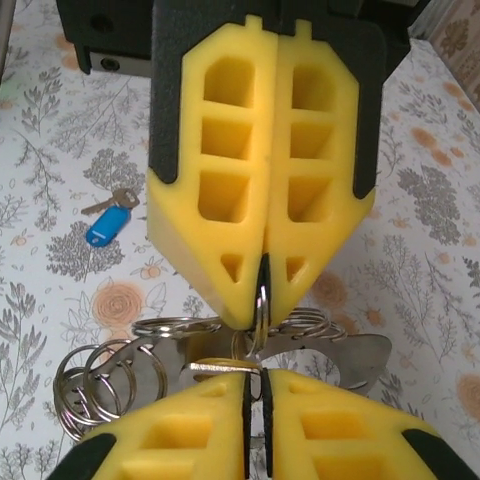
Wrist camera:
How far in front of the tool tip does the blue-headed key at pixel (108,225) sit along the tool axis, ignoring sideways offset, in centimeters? 25.7 centimeters
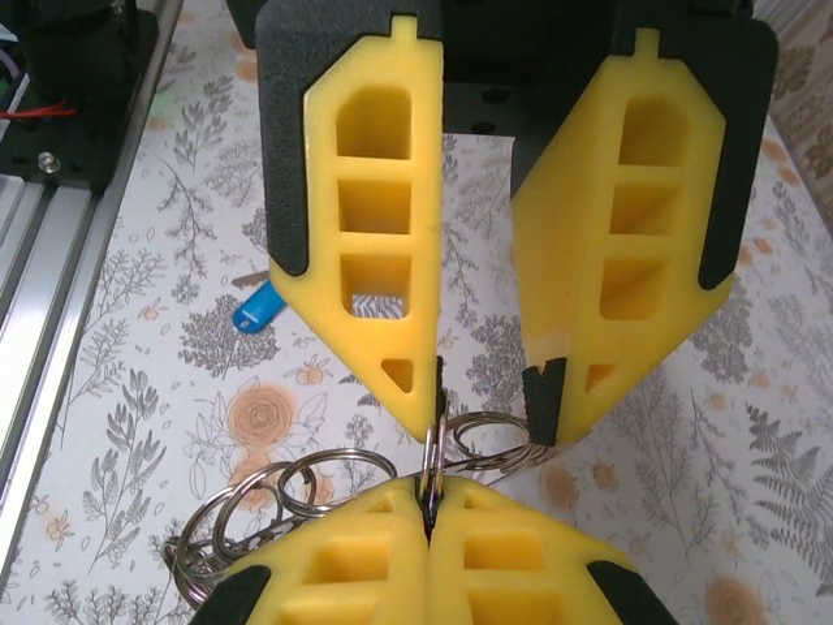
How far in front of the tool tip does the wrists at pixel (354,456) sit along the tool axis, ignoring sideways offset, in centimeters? 17.8 centimeters
